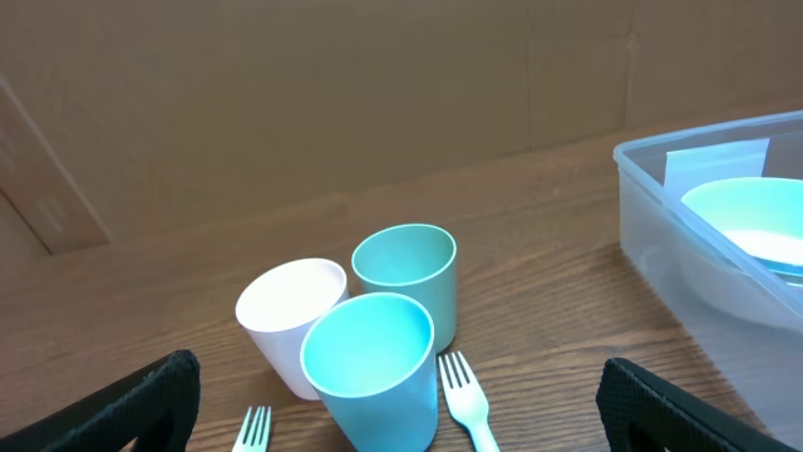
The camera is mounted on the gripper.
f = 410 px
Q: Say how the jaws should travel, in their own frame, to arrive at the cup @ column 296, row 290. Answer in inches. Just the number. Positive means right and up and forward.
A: (-3.1, -4.1, 7.1)
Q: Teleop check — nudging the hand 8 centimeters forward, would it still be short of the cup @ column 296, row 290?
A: yes
